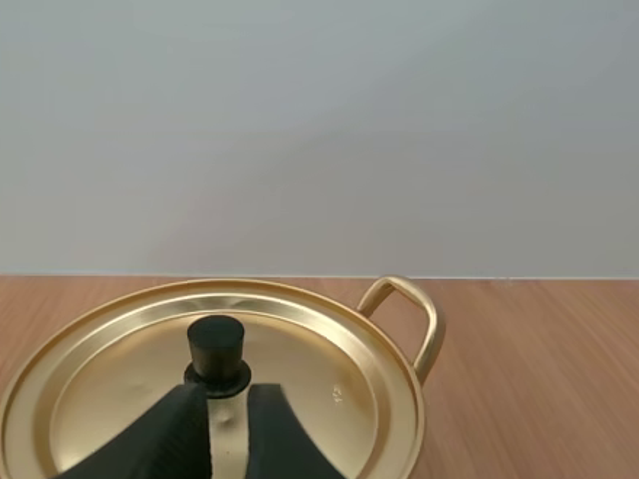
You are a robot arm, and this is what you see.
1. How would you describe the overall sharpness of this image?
Somewhat soft
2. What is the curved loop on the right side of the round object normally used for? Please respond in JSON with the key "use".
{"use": "gripping and lifting the cookware"}
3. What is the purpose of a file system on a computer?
A file system organizes how data is stored and retrieved on a storage device.
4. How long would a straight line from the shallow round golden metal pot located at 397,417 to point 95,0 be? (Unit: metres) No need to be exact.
0.30 m
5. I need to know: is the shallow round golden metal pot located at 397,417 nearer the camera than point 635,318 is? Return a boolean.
True
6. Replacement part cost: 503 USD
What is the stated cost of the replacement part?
503 USD
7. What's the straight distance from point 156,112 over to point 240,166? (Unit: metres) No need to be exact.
0.07 m
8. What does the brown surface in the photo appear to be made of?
Wood or a wood-look material
